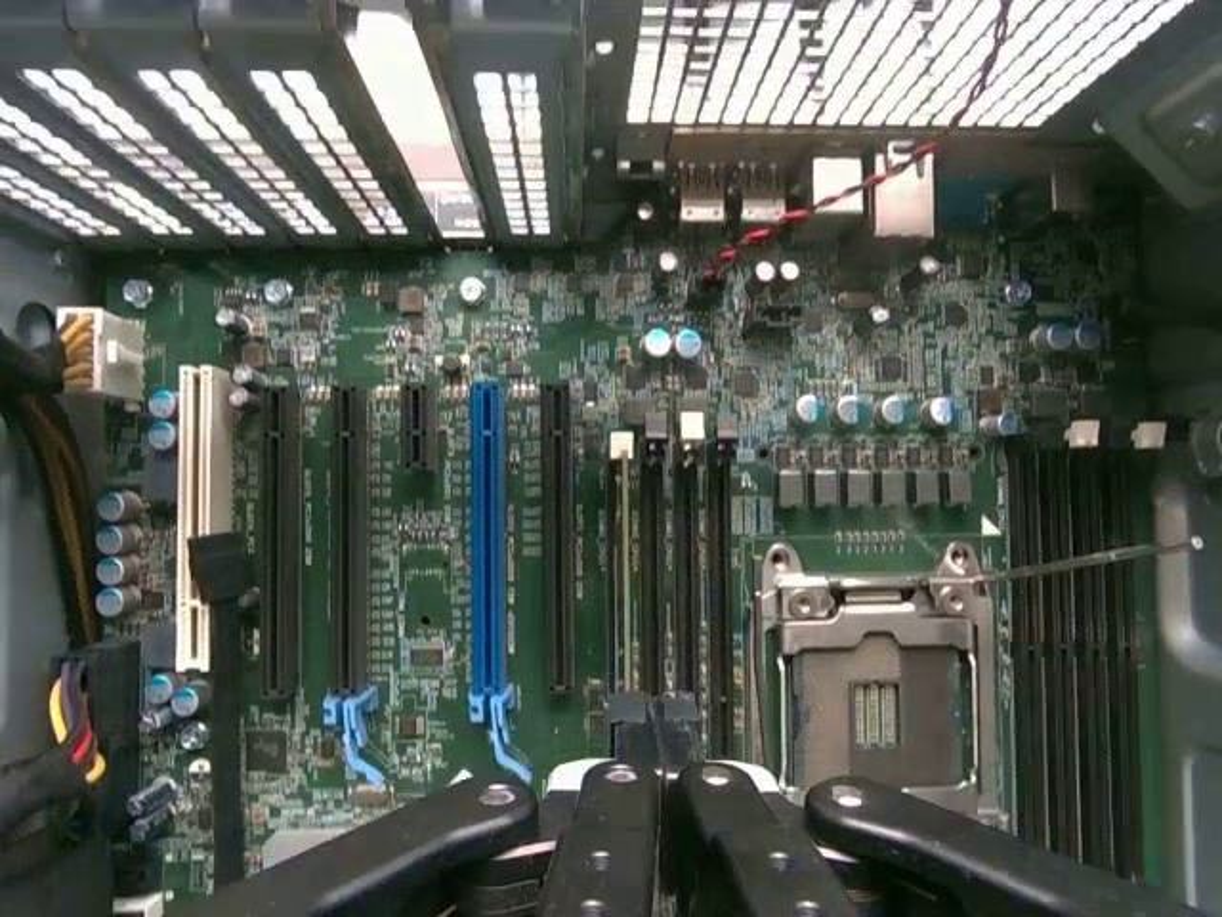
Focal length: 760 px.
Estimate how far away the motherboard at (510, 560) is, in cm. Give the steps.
True size: about 26.7 cm
Edges: (114, 579), (1007, 537)
Size in the image = sqrt((1007 - 114)^2 + (579 - 537)^2) = 894 px
Distance = focal length * true size / size in the image = 760 * 26.7 / 894 = 22.7 cm
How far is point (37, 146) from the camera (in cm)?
16.0
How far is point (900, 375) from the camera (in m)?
0.23
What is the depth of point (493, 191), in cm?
18.8
